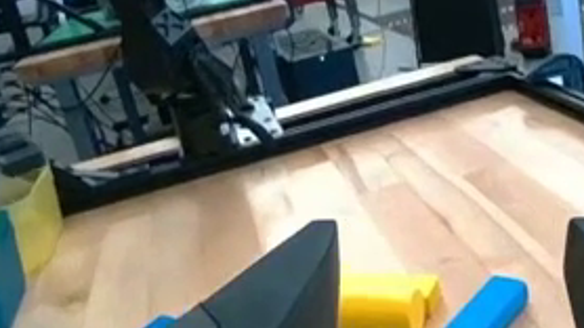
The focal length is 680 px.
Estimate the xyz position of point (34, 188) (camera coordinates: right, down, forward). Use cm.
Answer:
(-23.7, 2.2, 67.5)

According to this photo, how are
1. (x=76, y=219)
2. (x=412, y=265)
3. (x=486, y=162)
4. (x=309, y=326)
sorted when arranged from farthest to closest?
(x=76, y=219) > (x=486, y=162) > (x=412, y=265) > (x=309, y=326)

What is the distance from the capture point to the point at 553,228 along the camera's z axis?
48.6 centimetres

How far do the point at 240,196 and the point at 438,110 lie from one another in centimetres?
26.6

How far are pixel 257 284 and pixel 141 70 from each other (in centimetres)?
66.8

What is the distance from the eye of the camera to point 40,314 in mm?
565

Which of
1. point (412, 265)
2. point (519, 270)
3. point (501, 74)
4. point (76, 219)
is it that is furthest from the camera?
point (501, 74)

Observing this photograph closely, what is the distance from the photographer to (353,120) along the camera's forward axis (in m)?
0.802

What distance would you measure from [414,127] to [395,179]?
14.9 centimetres

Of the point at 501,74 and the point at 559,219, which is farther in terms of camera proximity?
the point at 501,74

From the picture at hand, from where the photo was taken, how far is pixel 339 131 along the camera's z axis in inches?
31.47

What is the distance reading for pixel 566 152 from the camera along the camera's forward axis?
603mm

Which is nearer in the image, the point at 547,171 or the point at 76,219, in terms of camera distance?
the point at 547,171

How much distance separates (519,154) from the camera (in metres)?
0.624

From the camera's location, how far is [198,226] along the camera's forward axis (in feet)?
2.152

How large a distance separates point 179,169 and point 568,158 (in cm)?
41.5

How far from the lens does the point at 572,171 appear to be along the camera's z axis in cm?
56.2

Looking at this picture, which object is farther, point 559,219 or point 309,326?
point 559,219

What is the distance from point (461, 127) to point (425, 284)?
34.1 centimetres

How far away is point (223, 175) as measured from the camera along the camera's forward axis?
775mm

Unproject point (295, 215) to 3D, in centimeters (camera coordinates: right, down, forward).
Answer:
(0.5, 4.6, 62.2)

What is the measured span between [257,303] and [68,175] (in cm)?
72.8

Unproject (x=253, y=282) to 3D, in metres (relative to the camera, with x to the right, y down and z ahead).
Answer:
(-0.004, 0.014, 0.083)
